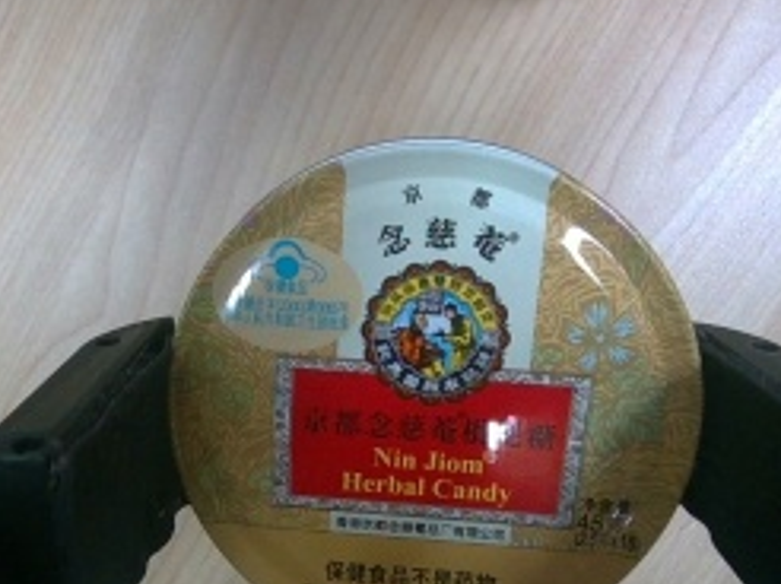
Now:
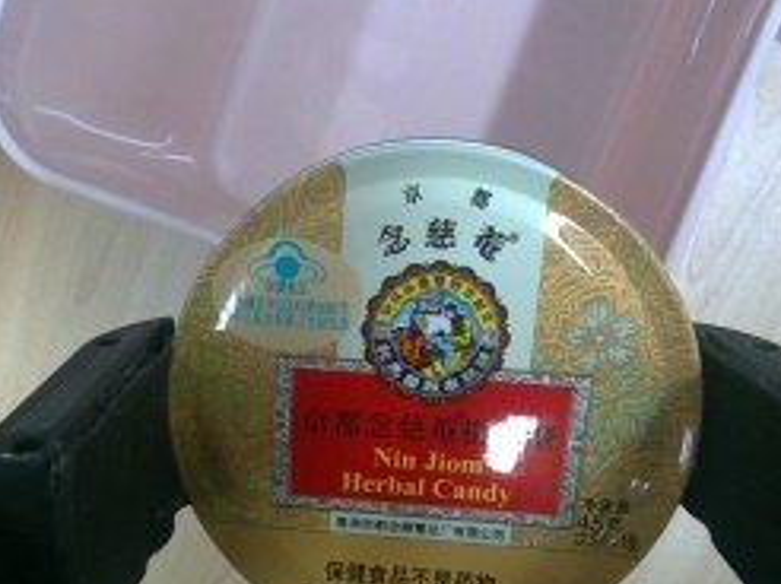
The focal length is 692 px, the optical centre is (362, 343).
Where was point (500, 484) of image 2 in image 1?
moved
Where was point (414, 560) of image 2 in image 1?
moved
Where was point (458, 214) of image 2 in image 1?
moved
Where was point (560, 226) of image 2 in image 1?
moved
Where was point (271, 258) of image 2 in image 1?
moved
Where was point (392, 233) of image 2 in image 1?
moved
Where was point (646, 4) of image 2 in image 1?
out of view
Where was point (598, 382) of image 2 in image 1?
moved
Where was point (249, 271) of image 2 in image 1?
moved
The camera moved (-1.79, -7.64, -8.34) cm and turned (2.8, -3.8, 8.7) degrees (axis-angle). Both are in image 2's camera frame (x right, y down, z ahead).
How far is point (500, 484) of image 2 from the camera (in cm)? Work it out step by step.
Match in image 1: it moved, so can't triangulate
Depth by eye ≈ 8.7 cm
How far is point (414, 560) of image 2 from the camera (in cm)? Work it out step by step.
Match in image 1: it moved, so can't triangulate
Depth by eye ≈ 9.0 cm
